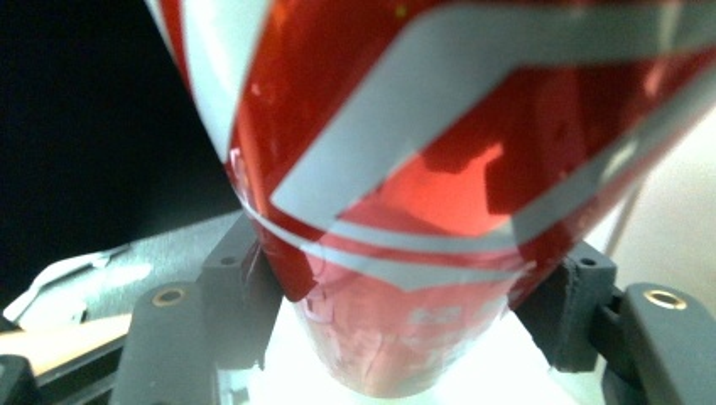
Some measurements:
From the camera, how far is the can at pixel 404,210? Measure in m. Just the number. 0.04
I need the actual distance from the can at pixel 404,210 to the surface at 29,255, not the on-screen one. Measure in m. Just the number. 1.78
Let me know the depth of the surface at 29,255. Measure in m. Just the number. 1.33
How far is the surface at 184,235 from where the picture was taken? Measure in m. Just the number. 1.56
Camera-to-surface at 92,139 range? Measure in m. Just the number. 1.19
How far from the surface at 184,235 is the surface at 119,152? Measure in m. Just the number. 0.44
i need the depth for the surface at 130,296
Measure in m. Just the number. 1.32
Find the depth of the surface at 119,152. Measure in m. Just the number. 1.25
